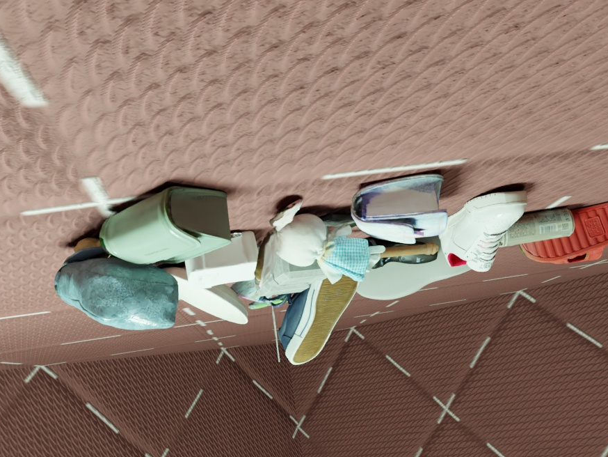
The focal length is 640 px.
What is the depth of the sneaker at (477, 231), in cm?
104.4
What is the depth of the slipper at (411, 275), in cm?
122.6
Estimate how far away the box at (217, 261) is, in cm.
96.8
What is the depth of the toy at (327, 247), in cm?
90.2
